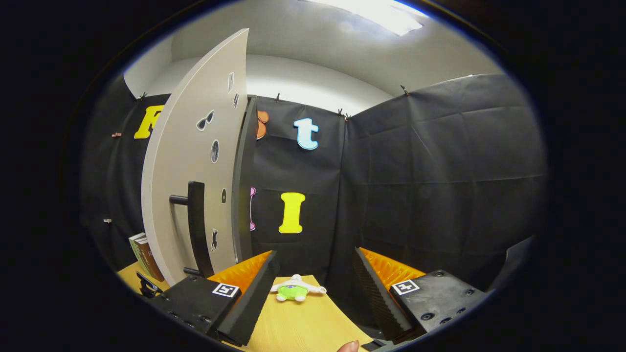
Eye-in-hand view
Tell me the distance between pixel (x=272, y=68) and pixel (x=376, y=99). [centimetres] 142.4 cm
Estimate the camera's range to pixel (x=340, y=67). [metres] 1.450 m
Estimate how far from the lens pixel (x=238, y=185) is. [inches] 17.2 in
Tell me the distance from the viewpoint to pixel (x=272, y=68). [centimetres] 104.3 cm
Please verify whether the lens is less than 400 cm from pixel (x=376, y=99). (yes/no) Yes
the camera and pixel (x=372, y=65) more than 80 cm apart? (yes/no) Yes
